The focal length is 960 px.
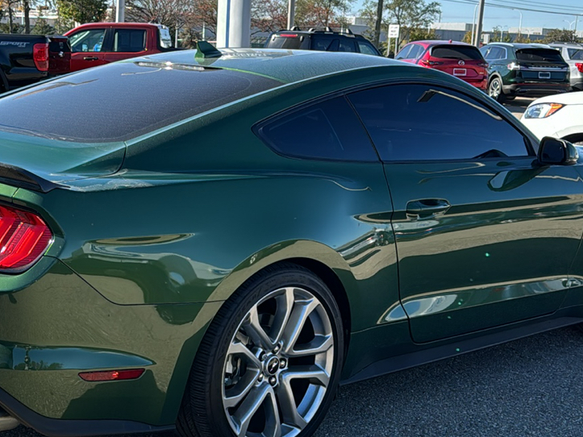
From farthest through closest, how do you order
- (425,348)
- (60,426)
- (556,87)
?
(556,87) → (425,348) → (60,426)

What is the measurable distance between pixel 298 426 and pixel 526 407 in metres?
1.26

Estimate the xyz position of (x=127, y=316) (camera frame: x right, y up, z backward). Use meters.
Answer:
(-0.52, -0.31, -2.98)

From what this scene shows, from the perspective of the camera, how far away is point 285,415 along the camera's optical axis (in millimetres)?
3609

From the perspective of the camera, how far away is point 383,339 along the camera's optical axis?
396cm

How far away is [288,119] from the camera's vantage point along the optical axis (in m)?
3.72

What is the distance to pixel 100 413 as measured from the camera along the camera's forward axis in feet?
9.88

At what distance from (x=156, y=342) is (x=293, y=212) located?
2.40 feet

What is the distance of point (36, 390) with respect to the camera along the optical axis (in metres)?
2.85

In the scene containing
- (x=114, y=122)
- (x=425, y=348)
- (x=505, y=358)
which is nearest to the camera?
(x=114, y=122)

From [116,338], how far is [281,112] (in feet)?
3.89

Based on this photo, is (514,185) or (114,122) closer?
(114,122)

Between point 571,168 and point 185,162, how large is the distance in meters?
2.50

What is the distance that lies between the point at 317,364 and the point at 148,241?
0.99 m

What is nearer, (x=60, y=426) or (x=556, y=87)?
(x=60, y=426)

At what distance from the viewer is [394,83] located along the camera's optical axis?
4.25 m

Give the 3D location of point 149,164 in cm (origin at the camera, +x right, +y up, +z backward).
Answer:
(-48, 18, -320)

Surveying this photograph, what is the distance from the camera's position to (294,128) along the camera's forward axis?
147 inches

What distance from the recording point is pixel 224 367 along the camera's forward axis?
3.29 metres

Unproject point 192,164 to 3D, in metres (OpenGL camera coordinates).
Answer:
(-0.34, 0.19, -3.28)

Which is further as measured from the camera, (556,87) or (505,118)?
(556,87)

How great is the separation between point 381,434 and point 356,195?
3.26 feet

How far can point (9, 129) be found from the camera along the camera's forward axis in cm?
361
